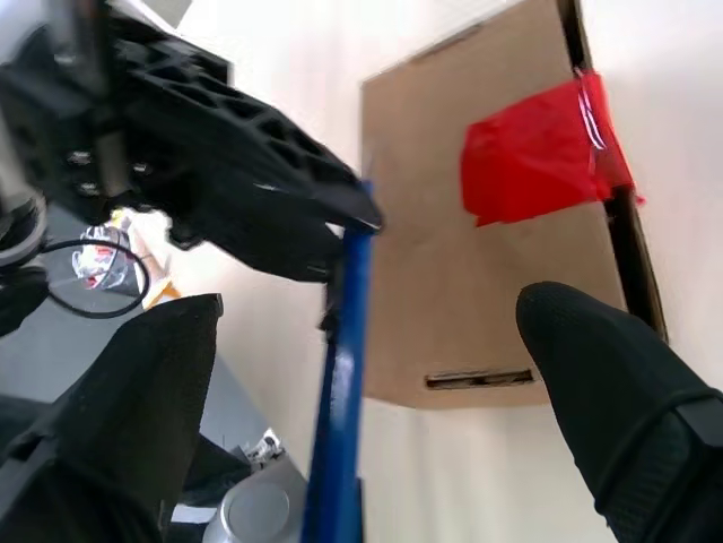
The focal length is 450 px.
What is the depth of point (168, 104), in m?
0.113
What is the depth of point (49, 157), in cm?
11.8
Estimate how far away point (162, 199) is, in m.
0.136
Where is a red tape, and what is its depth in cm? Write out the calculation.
Position in the image: (537, 158)
Edges: (460, 170), (613, 130)
Size in pixels = sqrt((613 - 460)**2 + (170 - 130)**2) = 158 px
Actual size ~ 5.0 cm
Depth = focal length * actual size / size in pixels = 450 * 5.0 / 158 = 14.2 cm
